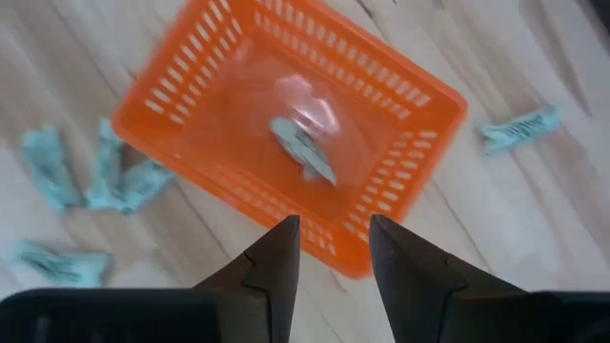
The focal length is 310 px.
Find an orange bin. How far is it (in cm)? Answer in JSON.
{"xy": [261, 60], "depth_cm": 21.1}
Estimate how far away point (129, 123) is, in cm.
15.7
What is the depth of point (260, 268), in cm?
6.8
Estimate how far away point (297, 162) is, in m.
0.21
